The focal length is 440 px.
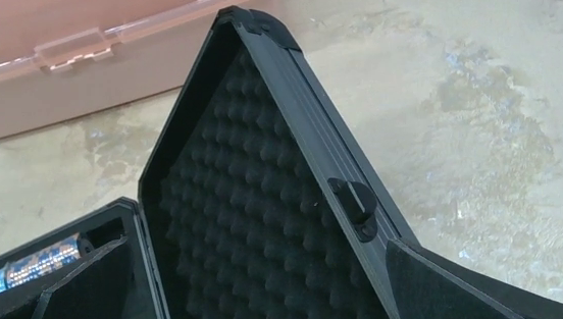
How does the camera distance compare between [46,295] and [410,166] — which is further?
[410,166]

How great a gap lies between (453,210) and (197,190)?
0.728 feet

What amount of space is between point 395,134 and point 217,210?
205mm

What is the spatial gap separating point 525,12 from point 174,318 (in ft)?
1.533

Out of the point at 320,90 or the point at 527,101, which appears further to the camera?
the point at 527,101

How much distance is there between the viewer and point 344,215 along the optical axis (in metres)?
0.195

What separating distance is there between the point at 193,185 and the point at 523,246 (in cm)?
27.3

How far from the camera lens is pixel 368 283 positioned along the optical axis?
0.686 feet

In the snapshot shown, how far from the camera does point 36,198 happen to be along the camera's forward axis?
1.622 feet

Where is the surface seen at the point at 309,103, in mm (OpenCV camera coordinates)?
(15, -31, 243)

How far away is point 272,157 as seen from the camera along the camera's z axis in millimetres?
272

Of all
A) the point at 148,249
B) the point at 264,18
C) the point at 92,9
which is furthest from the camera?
the point at 92,9

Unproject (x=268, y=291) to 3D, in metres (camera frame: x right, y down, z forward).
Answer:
(-0.008, 0.081, 0.275)

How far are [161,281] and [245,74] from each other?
7.08 inches

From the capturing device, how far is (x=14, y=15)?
395mm

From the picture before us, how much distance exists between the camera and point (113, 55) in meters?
0.438

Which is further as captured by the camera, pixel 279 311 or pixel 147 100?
pixel 147 100

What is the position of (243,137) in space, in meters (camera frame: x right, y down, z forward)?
(-0.026, -0.015, 0.300)

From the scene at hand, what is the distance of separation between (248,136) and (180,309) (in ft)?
0.495

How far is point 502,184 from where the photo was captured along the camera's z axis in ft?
1.299

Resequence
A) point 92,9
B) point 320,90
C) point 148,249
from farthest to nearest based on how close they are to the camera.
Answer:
point 92,9 > point 148,249 > point 320,90

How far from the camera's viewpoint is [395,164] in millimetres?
426

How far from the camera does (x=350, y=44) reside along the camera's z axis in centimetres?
50.9
